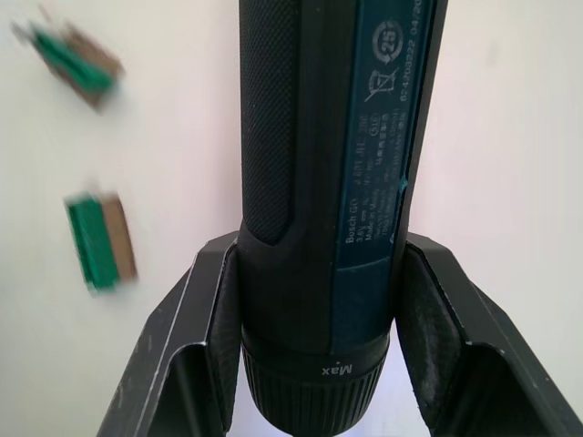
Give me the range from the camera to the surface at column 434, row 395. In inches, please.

2.6

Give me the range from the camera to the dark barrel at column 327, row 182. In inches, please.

2.4

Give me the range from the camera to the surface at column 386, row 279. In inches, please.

2.9

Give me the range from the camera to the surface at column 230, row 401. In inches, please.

2.8

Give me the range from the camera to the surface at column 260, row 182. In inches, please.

2.7

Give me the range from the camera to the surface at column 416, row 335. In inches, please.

2.9

